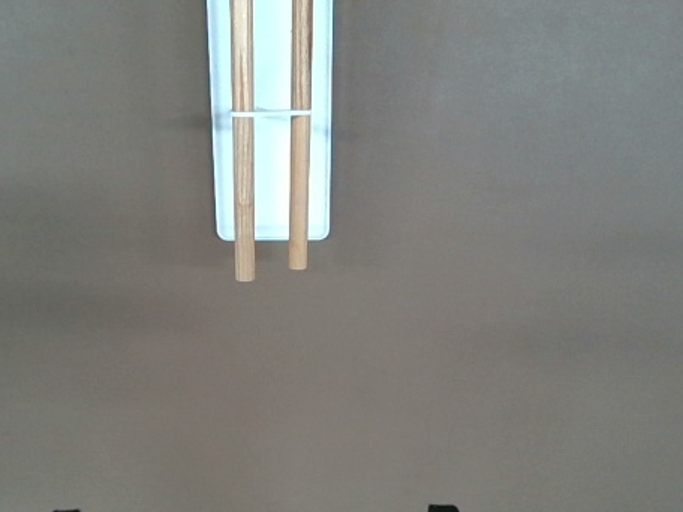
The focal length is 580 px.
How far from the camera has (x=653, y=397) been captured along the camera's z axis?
64.7cm

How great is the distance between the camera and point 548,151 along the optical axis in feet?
1.85

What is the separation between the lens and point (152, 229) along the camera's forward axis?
540 millimetres

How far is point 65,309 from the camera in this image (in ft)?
1.80

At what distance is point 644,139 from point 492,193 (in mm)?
148

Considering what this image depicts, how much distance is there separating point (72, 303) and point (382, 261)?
0.31m

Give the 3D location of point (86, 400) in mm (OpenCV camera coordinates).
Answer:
(-266, 150, 576)

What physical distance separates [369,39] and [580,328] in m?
0.36

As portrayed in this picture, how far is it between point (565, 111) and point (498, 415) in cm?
31.6

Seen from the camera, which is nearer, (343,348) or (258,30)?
(258,30)

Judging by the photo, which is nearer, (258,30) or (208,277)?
(258,30)

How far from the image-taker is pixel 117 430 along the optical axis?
589 millimetres

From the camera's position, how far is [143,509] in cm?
61.8

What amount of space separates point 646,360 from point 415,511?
0.30 m

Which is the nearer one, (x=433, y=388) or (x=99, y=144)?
(x=99, y=144)

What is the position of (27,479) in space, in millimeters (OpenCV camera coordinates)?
(-344, 245, 592)

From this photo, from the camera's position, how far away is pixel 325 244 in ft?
1.85

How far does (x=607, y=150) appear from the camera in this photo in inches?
22.43

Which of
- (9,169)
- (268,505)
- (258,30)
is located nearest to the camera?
(258,30)

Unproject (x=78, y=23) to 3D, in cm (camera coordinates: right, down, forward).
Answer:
(-22.4, -19.8, 48.9)

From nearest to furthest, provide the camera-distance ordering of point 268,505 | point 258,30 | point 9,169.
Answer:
1. point 258,30
2. point 9,169
3. point 268,505

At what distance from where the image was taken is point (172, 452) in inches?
23.76

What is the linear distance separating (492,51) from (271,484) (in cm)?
49.0
